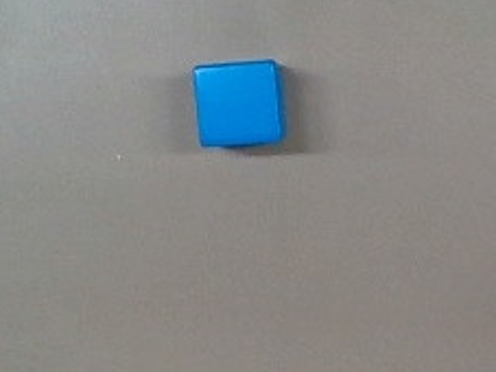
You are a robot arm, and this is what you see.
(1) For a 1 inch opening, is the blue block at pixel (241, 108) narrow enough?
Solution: no
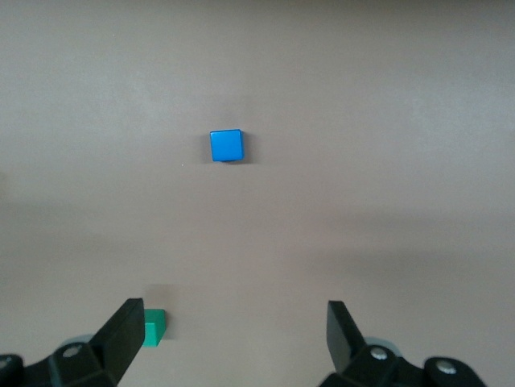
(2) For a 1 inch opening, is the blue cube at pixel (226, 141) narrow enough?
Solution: no
